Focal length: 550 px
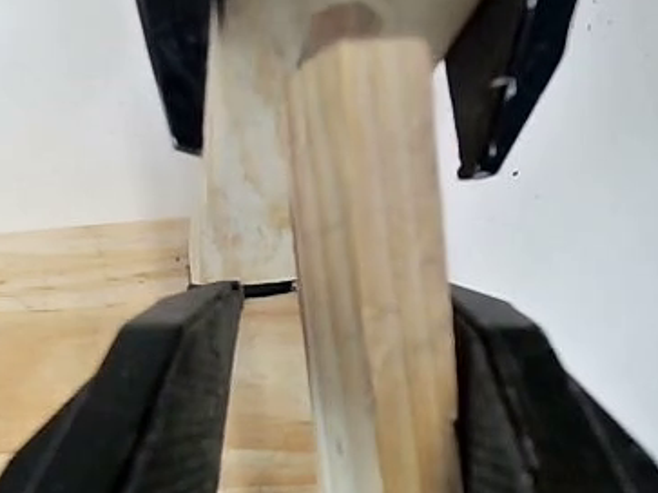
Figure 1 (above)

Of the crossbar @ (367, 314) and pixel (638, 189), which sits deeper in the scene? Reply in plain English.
Measured from the camera, the farther of the crossbar @ (367, 314) and pixel (638, 189) is pixel (638, 189).
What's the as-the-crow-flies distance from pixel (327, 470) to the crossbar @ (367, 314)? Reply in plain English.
The crossbar @ (367, 314) lies at a distance from pixel (327, 470) of about 27 millimeters.
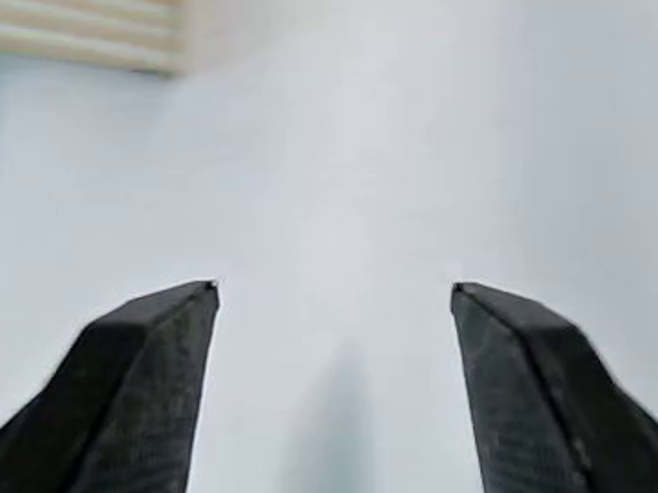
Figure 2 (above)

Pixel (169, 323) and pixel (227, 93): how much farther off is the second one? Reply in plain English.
The range offset of pixel (227, 93) beyond pixel (169, 323) is 74 millimeters.
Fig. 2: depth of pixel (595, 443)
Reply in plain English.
The distance between the lens and pixel (595, 443) is 59 millimeters.
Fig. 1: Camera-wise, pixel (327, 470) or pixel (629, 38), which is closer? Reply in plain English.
Comparing pixel (327, 470) with pixel (629, 38), the nearer to the camera is pixel (327, 470).
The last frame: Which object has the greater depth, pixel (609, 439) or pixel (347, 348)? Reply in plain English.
Between pixel (609, 439) and pixel (347, 348), the greater distance from the camera belongs to pixel (347, 348).
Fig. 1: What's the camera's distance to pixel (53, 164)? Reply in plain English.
Judging by eye, pixel (53, 164) is 211 millimeters from the camera.
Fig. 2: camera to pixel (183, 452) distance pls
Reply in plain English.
Measured from the camera, pixel (183, 452) is 83 millimeters away.
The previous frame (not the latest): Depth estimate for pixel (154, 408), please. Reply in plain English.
The distance between the lens and pixel (154, 408) is 62 millimeters.
